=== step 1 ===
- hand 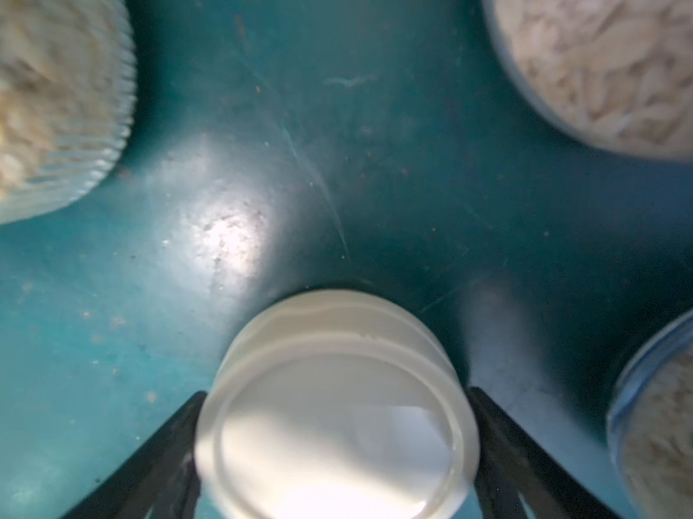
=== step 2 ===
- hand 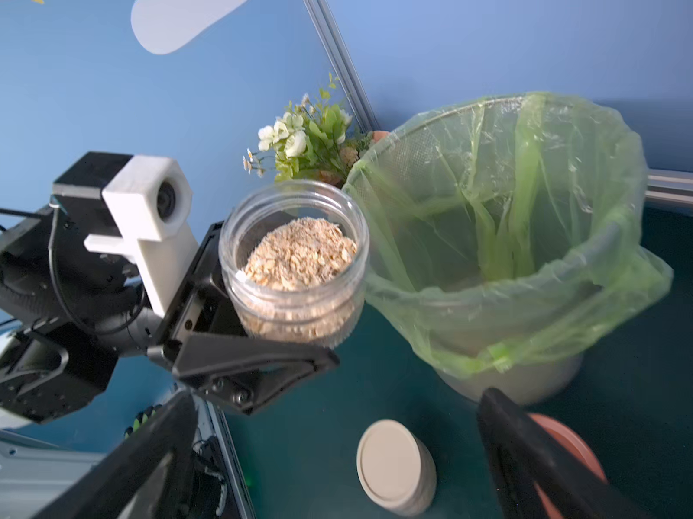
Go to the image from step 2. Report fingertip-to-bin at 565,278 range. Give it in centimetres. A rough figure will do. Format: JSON {"estimate_cm": 17}
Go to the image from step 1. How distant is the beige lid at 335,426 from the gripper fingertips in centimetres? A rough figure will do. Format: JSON {"estimate_cm": 2}
